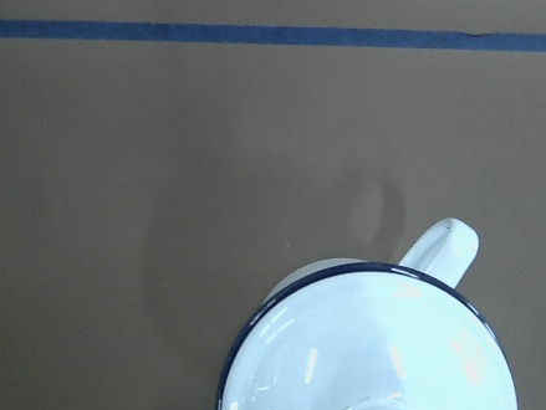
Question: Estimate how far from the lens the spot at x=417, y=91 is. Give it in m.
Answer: 0.312 metres

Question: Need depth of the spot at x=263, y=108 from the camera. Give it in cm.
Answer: 31.4 centimetres

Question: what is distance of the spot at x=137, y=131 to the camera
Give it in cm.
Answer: 31.6 centimetres

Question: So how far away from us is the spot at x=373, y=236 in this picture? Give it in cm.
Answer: 31.3 centimetres

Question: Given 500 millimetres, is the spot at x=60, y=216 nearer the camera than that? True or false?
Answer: true

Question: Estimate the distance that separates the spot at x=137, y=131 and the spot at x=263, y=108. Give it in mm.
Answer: 69 millimetres

